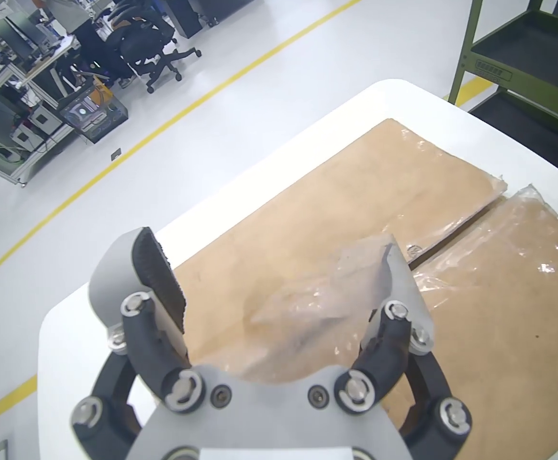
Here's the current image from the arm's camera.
[request] Could you estimate how far point (434, 171) is from the camera?
[reply] Around 0.182 m.
[request] I need to know: is point (265, 20) over 5 m from the camera?
[reply] No.
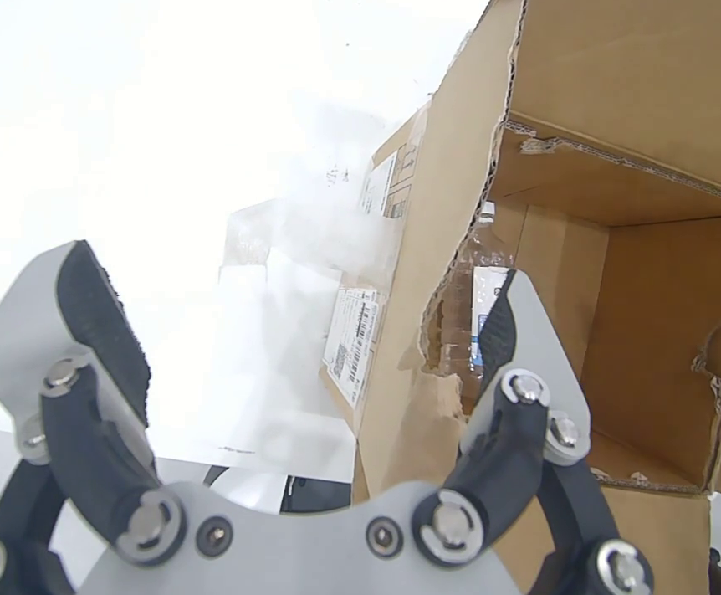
[request] Could you estimate how far point (547, 131) is from the camera?
[reply] Around 0.280 m.
[request] I need to know: is point (363, 129) over 0.3 m from the camera?
[reply] Yes.
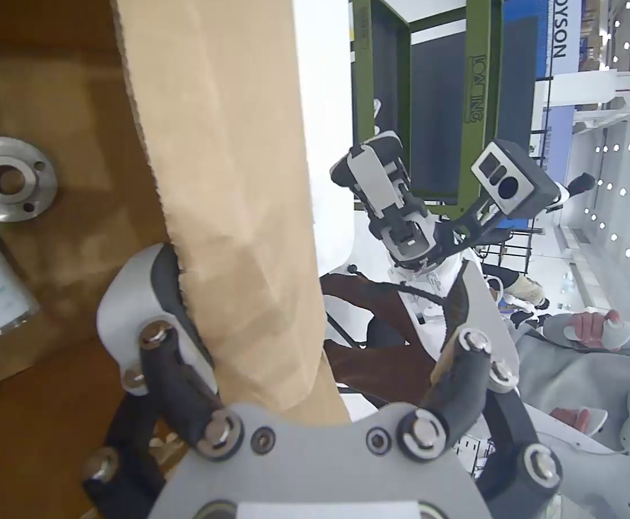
[request] Could you estimate how far point (91, 9) is from the camera?
[reply] Around 0.147 m.
[request] I need to know: is point (123, 84) over 0.32 m from the camera?
[reply] No.
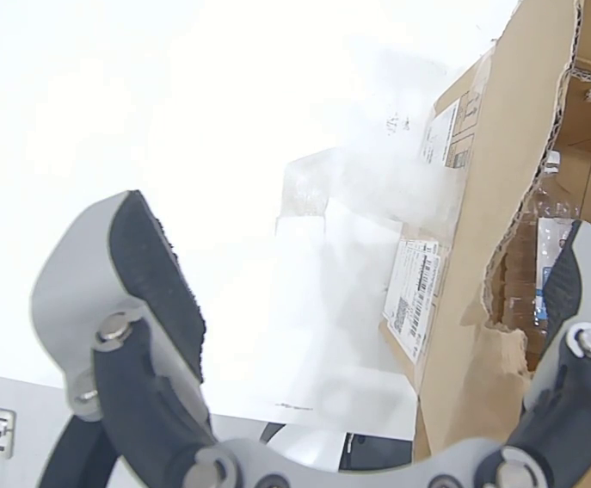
[request] Could you estimate how far point (215, 118) is from the camera?
[reply] Around 0.403 m.
[request] I need to know: is point (568, 272) over 0.23 m from the camera?
[reply] No.
